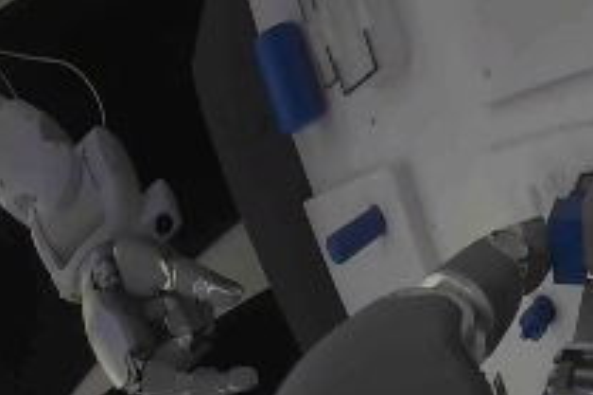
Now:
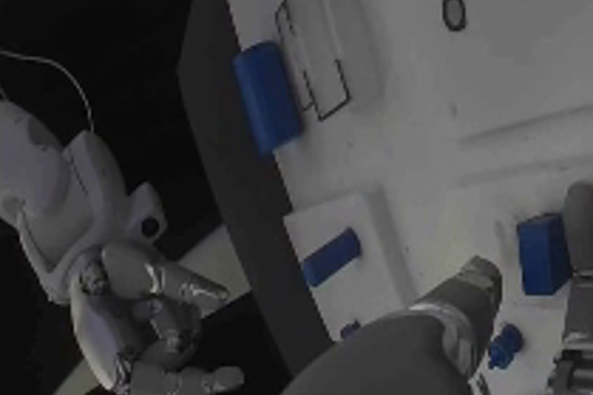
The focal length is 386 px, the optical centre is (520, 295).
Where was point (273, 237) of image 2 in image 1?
[291, 230]
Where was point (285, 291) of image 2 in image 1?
[304, 280]
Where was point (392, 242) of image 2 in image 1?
[419, 217]
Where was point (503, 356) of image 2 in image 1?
[536, 327]
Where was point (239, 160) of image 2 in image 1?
[257, 149]
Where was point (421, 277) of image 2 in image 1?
[447, 251]
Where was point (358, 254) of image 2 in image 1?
[383, 231]
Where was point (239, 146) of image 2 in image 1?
[257, 135]
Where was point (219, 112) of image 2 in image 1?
[236, 102]
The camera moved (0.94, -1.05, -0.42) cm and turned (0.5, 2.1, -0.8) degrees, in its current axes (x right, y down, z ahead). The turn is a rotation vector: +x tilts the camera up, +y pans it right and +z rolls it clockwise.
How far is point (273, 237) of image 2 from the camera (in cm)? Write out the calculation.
Same point in image 1: (291, 230)
Lens distortion: too large to triangulate
Depth ≈ 39.0 cm
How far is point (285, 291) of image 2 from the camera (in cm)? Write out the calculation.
Same point in image 1: (304, 280)
Lens distortion: too large to triangulate
Depth ≈ 43.6 cm
